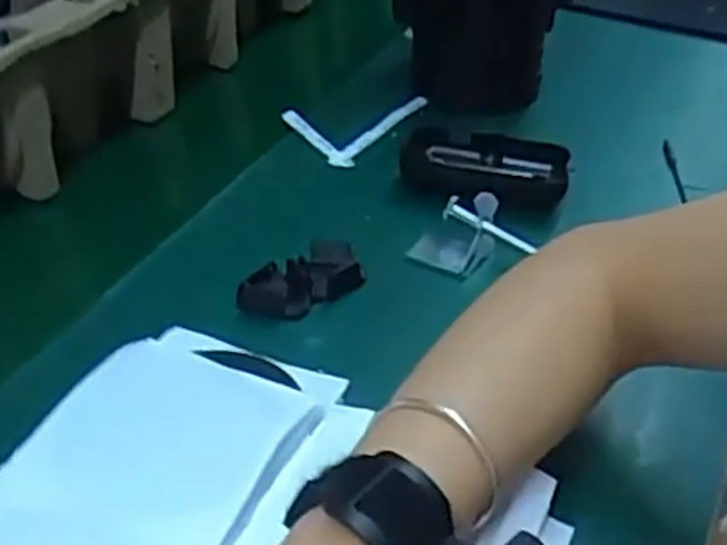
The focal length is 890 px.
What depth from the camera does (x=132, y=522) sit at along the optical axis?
35.9cm

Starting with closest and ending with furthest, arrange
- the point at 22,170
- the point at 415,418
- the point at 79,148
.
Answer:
the point at 415,418 → the point at 22,170 → the point at 79,148

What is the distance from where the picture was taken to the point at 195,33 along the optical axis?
0.752 m

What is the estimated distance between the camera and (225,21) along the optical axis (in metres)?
0.761

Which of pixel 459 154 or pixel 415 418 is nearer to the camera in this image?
pixel 415 418

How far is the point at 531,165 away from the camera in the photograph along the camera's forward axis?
1.978ft

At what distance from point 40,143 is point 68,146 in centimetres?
5.6

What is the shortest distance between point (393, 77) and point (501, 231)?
29.7 centimetres

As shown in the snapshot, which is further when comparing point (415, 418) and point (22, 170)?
point (22, 170)

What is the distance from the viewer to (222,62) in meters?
0.786

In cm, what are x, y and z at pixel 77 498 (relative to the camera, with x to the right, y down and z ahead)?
(-12.1, 9.6, 37.0)

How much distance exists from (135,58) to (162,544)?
0.431 meters

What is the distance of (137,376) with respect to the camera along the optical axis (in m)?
0.433

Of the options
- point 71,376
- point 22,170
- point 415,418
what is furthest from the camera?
point 22,170

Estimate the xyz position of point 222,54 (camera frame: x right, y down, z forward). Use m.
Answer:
(-0.120, -0.182, 0.780)

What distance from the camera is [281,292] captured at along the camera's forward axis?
509 mm

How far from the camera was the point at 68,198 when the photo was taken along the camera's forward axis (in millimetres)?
643

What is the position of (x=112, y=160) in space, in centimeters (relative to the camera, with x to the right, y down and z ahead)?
(-18.9, -8.2, 68.6)

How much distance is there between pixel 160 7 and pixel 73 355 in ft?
1.002

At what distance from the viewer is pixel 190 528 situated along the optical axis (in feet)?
1.161

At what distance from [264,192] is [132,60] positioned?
16.3 cm

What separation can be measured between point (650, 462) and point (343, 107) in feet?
1.485

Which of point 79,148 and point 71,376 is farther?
point 79,148
